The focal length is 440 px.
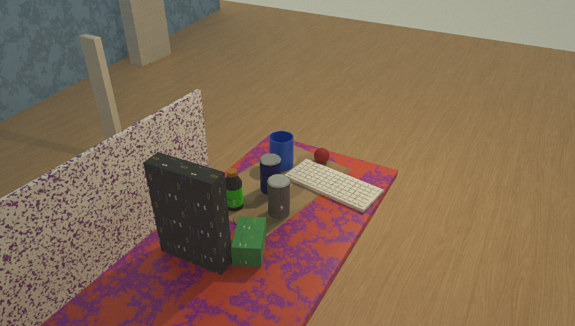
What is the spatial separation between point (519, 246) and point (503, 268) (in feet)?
0.666

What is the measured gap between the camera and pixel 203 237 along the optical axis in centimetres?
107.6

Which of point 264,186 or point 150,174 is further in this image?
point 264,186

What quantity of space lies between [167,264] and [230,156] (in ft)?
5.933

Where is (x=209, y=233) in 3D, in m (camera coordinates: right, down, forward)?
(-0.186, 0.168, 1.056)

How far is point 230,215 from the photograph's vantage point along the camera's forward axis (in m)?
1.318

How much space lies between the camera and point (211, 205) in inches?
39.41

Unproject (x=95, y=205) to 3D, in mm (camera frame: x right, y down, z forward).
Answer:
(-647, 143, 1492)

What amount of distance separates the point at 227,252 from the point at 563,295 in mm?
1667

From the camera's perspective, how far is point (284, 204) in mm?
1274

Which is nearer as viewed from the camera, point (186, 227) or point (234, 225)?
point (186, 227)

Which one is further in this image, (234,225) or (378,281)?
(378,281)

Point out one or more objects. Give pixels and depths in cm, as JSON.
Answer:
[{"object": "bottle", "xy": [234, 190], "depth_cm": 129.1}, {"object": "box", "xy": [249, 242], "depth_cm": 112.9}, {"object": "mug", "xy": [283, 148], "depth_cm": 146.3}, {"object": "can", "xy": [268, 169], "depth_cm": 134.1}]

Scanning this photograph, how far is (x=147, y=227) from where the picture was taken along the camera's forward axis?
69.31 inches

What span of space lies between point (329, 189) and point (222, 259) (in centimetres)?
44.8

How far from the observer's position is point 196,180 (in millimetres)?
983

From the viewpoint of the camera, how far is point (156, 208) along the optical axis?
1104 mm

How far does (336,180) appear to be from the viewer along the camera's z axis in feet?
4.734
